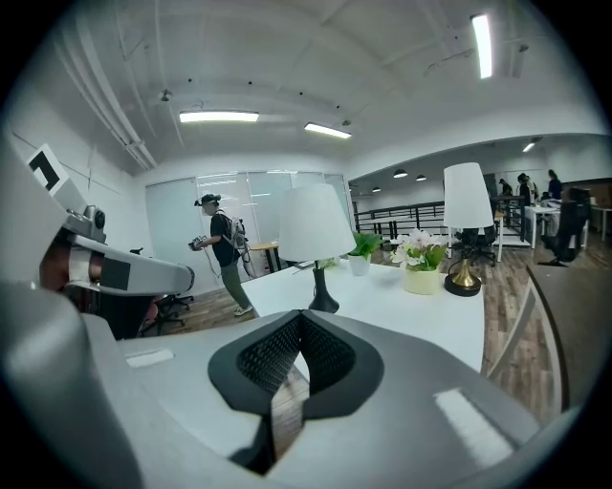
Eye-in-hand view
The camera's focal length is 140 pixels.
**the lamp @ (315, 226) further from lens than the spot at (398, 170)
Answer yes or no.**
no

